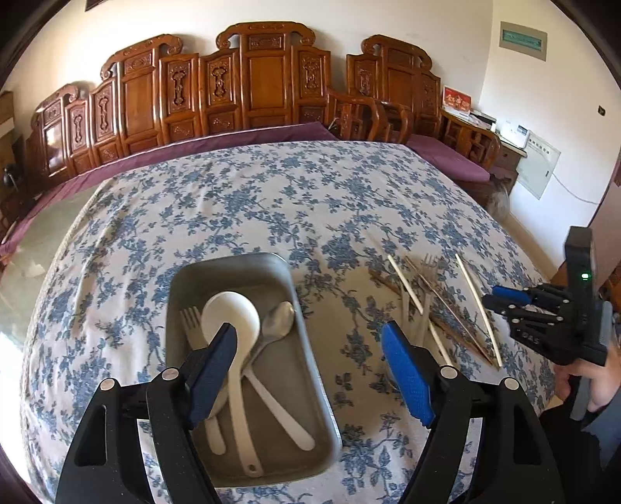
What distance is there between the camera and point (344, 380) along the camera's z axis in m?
0.209

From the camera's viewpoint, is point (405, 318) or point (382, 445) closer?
point (382, 445)

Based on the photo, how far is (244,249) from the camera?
0.321 meters

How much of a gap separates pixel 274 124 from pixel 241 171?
2.715 ft

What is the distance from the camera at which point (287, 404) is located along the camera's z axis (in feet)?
0.624

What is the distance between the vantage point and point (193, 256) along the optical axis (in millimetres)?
306

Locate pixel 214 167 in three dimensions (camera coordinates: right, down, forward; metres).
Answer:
(-0.228, -0.229, 0.502)

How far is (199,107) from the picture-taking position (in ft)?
3.079

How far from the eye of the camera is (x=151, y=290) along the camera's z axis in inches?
10.29

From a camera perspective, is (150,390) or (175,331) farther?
(175,331)

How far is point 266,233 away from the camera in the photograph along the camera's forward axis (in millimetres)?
346

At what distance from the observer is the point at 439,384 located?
0.064m

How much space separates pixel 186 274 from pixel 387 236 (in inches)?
11.39

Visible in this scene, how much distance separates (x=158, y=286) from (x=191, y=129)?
111.8 cm

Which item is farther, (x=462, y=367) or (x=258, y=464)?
(x=462, y=367)

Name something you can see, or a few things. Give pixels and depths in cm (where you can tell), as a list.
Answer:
- tablecloth [271, 202]: 40.3 cm
- white ladle [233, 322]
- fork [191, 316]: 22.4 cm
- metal spoon [277, 320]: 24.0 cm
- grey metal tray [307, 372]

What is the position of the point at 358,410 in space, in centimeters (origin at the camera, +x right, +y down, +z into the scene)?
(4.5, 13.7, 18.9)

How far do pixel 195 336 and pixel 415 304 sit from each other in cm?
25.6
